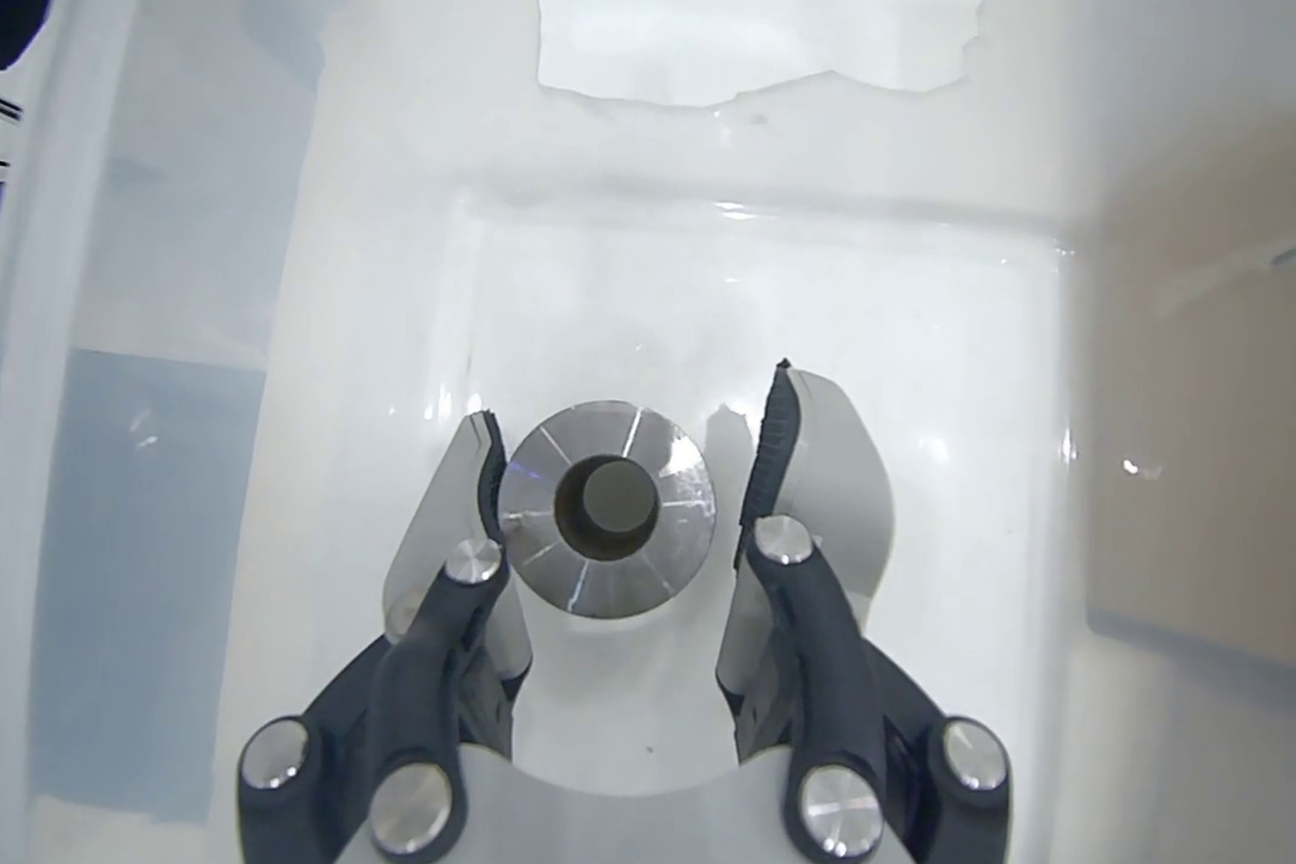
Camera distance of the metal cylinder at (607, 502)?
9.6 centimeters
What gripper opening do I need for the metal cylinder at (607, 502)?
3.6 centimeters
